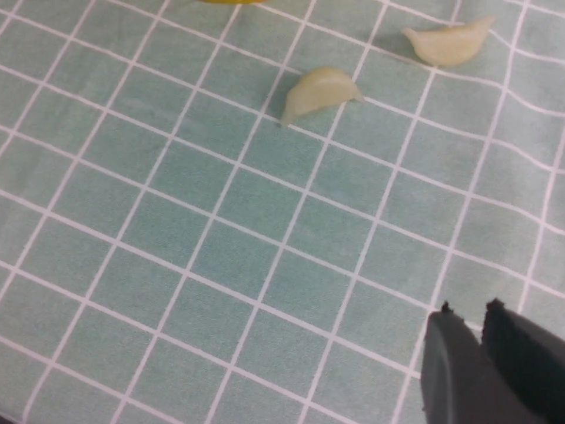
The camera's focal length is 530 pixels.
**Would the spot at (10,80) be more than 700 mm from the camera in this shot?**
no

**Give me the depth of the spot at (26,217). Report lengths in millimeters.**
337 mm

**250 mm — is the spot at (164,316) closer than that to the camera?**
no

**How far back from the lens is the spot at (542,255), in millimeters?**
337 mm

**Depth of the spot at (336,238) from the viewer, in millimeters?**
338 mm

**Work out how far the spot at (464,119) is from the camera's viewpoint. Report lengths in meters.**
0.366 m

